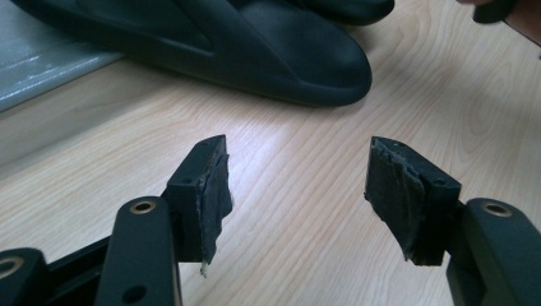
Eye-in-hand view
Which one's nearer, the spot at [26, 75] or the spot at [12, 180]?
spot at [12, 180]
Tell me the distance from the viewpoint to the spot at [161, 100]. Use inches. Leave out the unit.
7.6
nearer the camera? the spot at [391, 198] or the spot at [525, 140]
spot at [391, 198]
